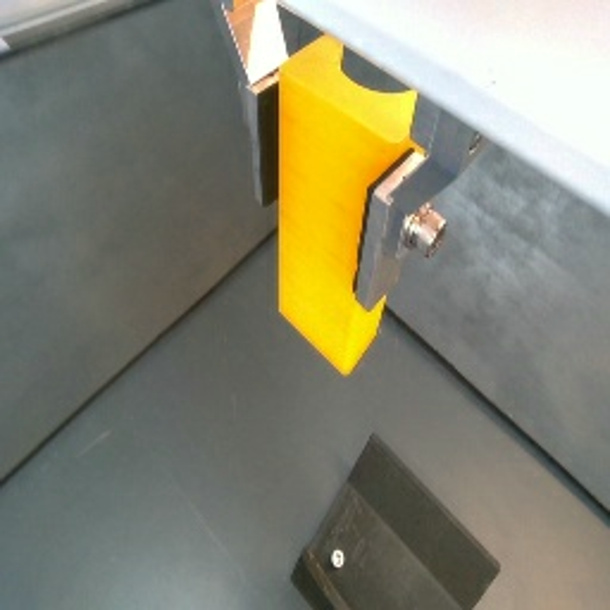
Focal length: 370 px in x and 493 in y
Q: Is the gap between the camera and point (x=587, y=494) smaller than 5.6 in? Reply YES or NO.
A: NO
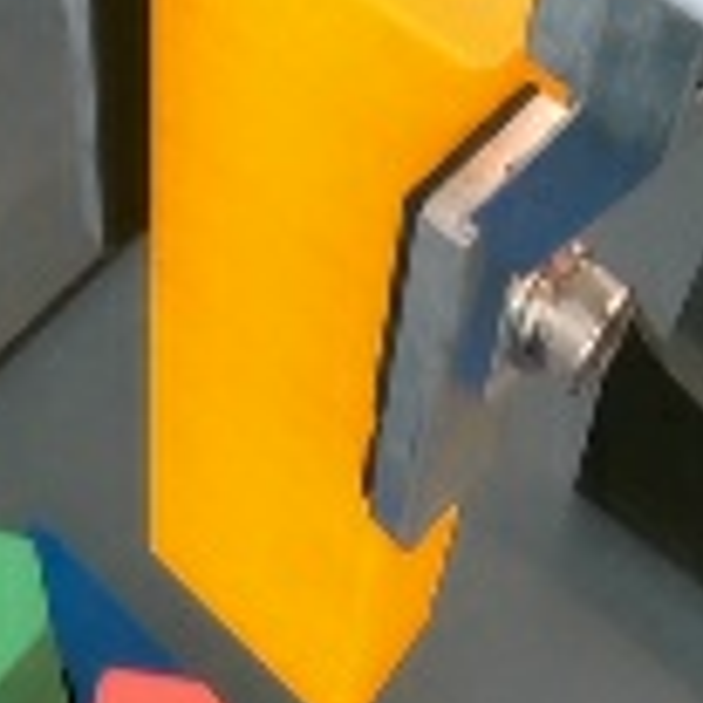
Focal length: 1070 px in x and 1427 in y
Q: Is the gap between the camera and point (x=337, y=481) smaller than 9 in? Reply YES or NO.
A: YES
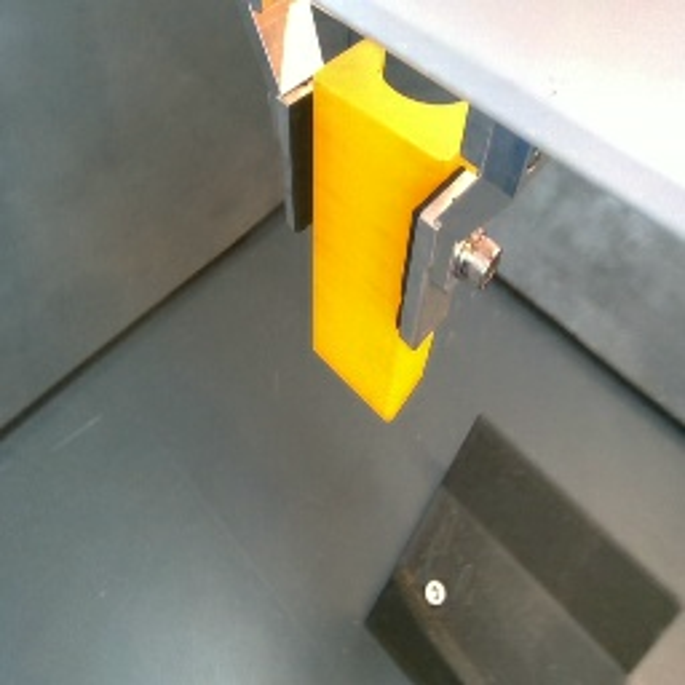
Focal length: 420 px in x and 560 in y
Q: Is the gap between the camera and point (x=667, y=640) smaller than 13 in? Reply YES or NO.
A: YES
